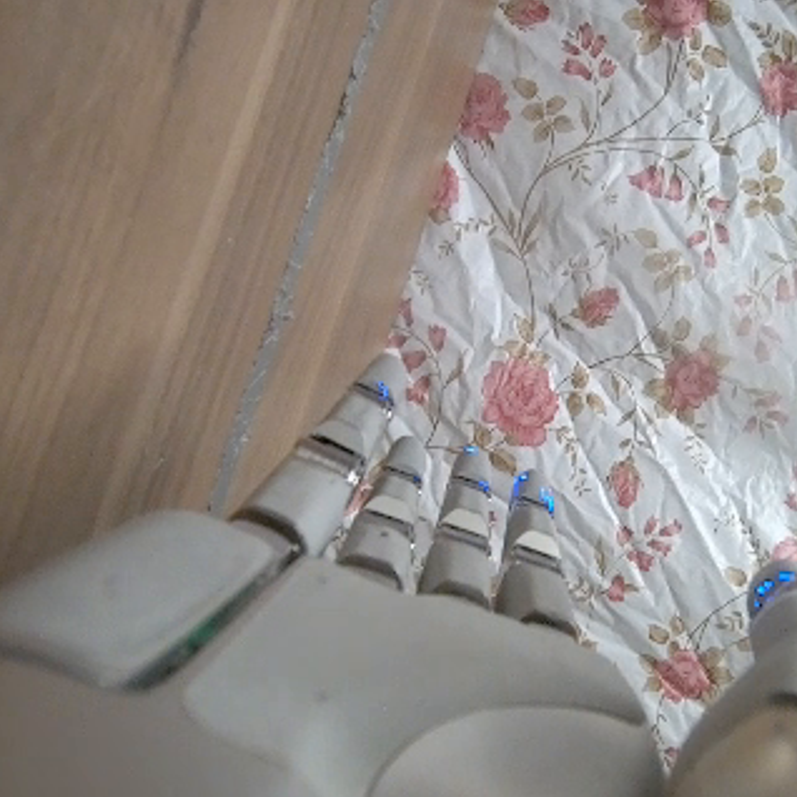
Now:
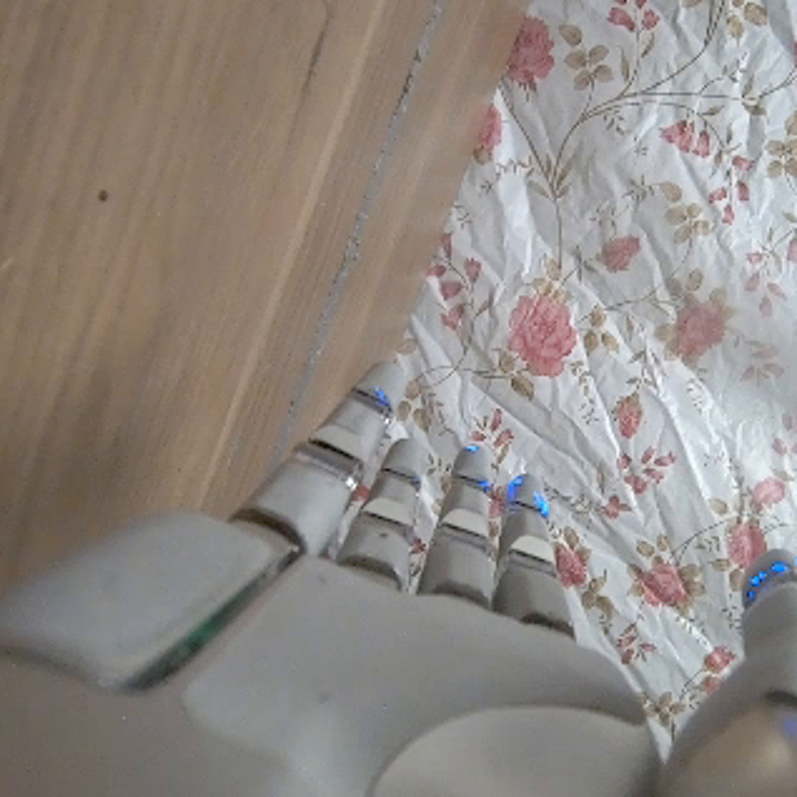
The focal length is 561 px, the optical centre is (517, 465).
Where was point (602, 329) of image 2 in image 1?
[586, 390]
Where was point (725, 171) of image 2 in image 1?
[701, 214]
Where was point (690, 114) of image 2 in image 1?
[659, 158]
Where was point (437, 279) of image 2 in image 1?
[398, 350]
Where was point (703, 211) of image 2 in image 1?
[682, 256]
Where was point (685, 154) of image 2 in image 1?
[657, 199]
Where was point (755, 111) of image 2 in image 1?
[725, 151]
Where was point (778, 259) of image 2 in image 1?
[767, 300]
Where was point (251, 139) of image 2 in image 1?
[83, 113]
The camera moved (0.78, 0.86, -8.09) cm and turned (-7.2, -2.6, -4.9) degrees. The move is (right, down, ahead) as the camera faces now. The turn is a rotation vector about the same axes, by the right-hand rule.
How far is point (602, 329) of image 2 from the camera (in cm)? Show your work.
Same point in image 1: (586, 390)
Lens distortion: small, but non-square pixels can throw off triangulation
Estimated depth ≈ 62.2 cm
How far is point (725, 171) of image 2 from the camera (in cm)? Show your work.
Same point in image 1: (701, 214)
Lens distortion: small, but non-square pixels can throw off triangulation
Estimated depth ≈ 59.1 cm
